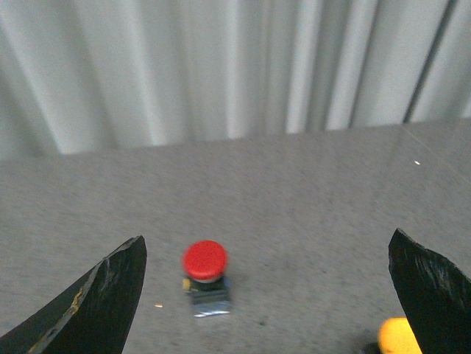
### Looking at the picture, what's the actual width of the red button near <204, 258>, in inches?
1.4 in.

